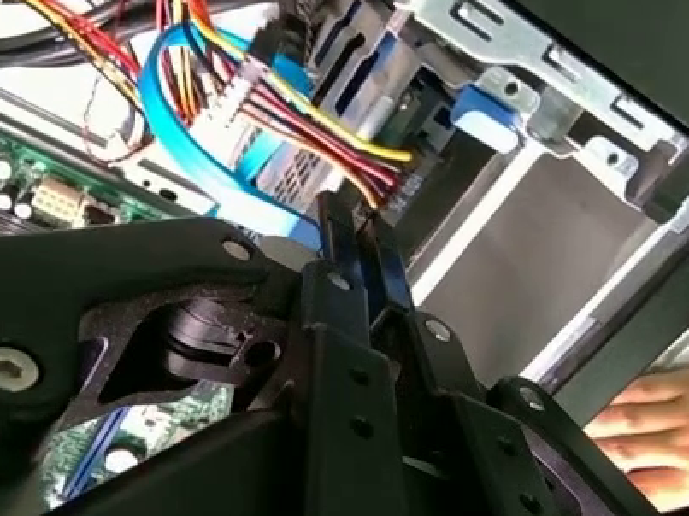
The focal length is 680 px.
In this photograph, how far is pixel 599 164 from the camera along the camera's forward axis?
7.27 inches

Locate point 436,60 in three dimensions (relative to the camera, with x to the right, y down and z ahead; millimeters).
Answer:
(23, -50, 175)

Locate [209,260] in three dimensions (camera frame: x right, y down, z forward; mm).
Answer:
(-22, 0, 107)

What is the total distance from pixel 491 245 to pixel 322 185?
12.3 centimetres

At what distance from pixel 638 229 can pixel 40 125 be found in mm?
248

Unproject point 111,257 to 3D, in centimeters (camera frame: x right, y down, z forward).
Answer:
(-3.3, 0.0, 9.3)

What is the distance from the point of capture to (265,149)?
0.817 feet

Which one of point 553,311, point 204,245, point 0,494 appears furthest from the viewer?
point 553,311

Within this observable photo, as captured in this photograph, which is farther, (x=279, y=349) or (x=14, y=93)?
(x=14, y=93)

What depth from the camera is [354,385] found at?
92 mm

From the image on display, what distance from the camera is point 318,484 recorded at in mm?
71

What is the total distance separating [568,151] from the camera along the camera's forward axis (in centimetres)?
18.0

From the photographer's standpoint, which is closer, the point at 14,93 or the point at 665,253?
the point at 665,253

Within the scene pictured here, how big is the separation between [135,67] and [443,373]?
16.6cm

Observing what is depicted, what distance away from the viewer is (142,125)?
0.948 feet

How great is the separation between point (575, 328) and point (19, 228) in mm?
245

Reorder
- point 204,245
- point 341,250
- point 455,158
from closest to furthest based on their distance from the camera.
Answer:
point 204,245 → point 341,250 → point 455,158

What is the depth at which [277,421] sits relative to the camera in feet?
0.294

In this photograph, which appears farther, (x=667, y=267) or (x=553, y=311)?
(x=553, y=311)

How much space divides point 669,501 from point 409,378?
39.7 centimetres

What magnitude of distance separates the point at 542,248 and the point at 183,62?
0.476ft

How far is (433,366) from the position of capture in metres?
0.117

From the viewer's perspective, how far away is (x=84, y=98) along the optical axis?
0.297 meters
